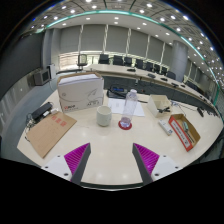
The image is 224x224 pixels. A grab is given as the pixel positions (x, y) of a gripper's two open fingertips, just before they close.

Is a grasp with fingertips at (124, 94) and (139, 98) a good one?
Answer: Yes

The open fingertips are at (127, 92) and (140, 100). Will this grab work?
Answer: Yes

